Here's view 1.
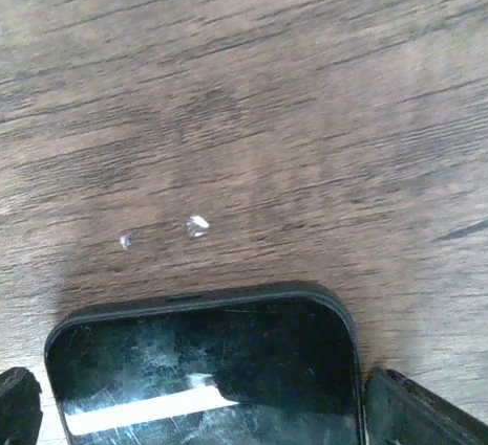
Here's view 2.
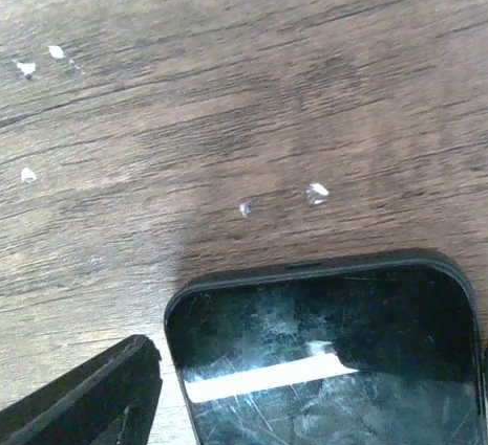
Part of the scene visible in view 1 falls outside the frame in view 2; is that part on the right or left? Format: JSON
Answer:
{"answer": "right"}
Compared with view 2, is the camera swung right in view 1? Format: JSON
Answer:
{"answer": "yes"}
